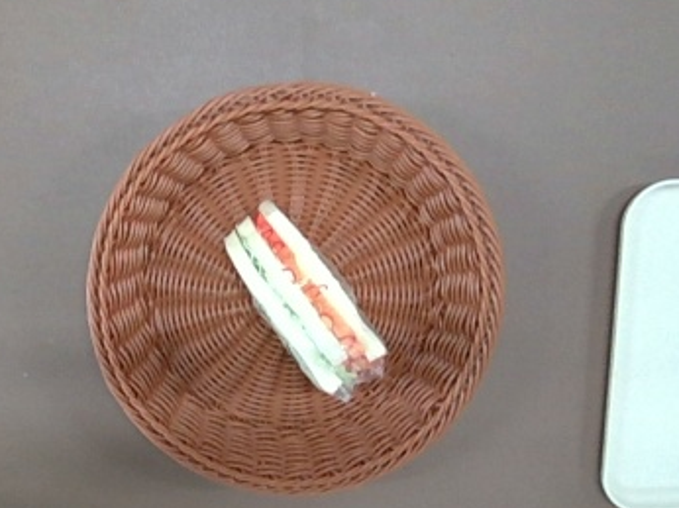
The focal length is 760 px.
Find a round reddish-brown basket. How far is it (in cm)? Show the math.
Location: (169, 408)
Edge pixels: (93, 247), (497, 328)
Size in pixels = sqrt((497 - 93)^2 + (328 - 247)^2) = 412 px
True size ≈ 29.0 cm
Distance = focal length * true size / size in pixels = 760 * 29.0 / 412 = 53.5 cm
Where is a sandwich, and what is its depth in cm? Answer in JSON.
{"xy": [305, 297], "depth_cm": 50.2}
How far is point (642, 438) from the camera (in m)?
0.61
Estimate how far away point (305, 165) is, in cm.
55.9
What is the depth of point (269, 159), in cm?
55.8
